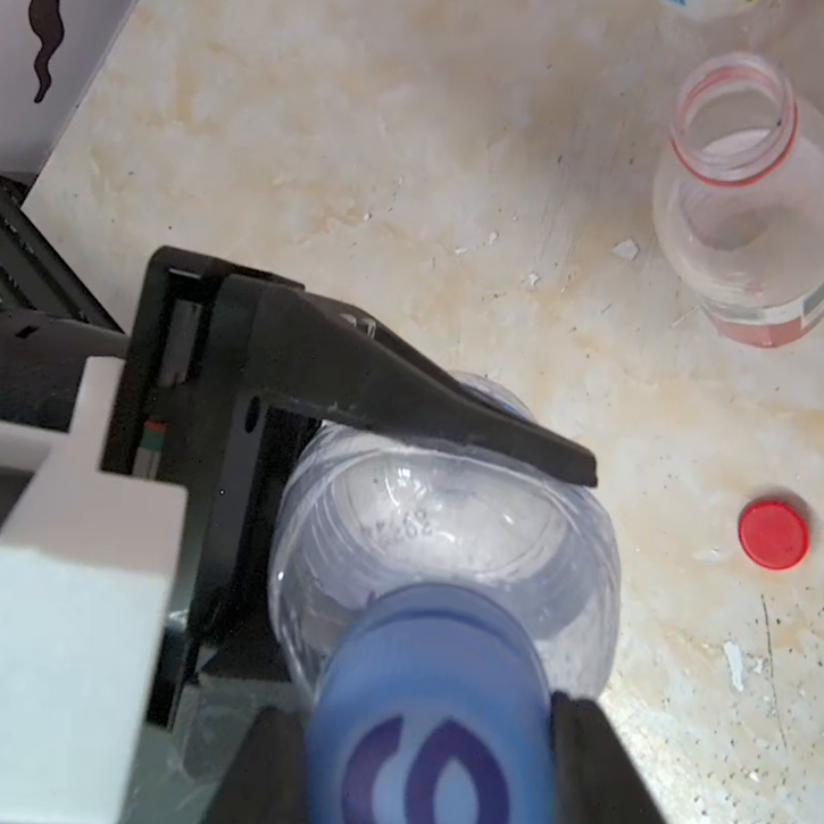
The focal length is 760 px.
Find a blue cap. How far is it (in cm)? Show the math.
Pixel: (429, 747)
Endpoints: (307, 754), (550, 754)
Span in pixels = 550 - 307 = 243 px
Real span ≈ 2.8 cm
Depth = focal length × real span / span in pixels = 760 × 2.8 / 243 = 8.8 cm
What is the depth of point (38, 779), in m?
0.082
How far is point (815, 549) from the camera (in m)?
0.369
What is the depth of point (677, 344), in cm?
40.8
